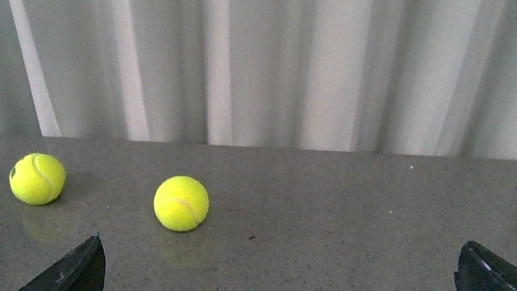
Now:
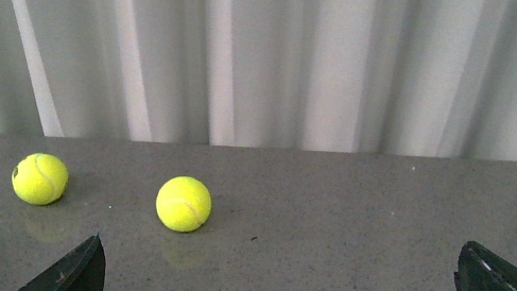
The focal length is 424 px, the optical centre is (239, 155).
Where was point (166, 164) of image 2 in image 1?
[164, 163]
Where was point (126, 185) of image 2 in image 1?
[124, 185]
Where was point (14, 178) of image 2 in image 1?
[11, 178]
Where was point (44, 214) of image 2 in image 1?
[41, 213]
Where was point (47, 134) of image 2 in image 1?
[45, 134]
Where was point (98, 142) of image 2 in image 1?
[96, 142]
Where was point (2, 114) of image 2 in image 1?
[0, 114]
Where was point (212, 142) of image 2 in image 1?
[210, 142]
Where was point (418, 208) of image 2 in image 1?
[417, 207]
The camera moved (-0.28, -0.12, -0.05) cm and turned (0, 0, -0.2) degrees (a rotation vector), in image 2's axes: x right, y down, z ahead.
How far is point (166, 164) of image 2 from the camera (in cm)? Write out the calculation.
Same point in image 1: (164, 163)
Lens distortion: small
Corrected for the turn = (164, 163) rotated by (0, 0, 0.2) degrees = (164, 163)
Shift in x = 164 − 166 = -2 px, too small to triangulate
Estimated depth ≈ 67.6 cm
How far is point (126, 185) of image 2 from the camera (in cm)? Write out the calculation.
Same point in image 1: (124, 185)
Lens distortion: small
Corrected for the turn = (124, 185) rotated by (0, 0, 0.2) degrees = (124, 185)
Shift in x = 124 − 126 = -2 px, too small to triangulate
Estimated depth ≈ 62.1 cm
